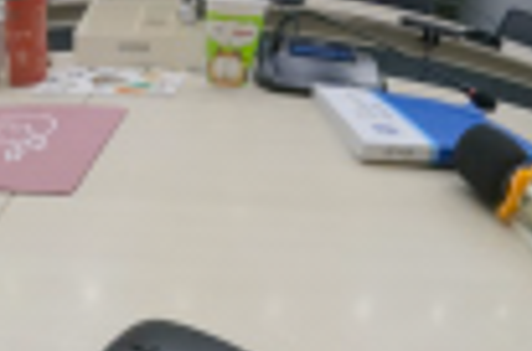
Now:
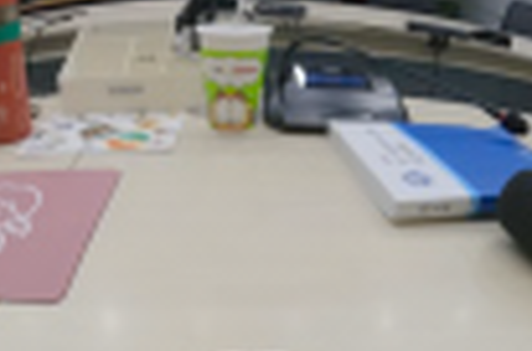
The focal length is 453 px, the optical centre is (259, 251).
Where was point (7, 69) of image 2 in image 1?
[31, 19]
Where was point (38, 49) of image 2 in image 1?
[46, 17]
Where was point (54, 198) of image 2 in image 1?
[67, 124]
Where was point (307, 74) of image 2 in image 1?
[297, 45]
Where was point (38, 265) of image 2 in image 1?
[53, 169]
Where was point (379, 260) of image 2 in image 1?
[346, 186]
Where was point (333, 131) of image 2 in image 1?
[316, 93]
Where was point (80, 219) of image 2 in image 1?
[90, 140]
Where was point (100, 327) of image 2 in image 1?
[105, 213]
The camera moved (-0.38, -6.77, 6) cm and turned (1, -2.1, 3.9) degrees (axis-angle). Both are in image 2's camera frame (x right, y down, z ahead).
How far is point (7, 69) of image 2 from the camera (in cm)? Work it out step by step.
Match in image 1: (31, 19)
Lens distortion: too large to triangulate
Depth ≈ 48.7 cm
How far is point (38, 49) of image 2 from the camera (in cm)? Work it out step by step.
Match in image 1: (46, 17)
Lens distortion: too large to triangulate
Depth ≈ 149.8 cm
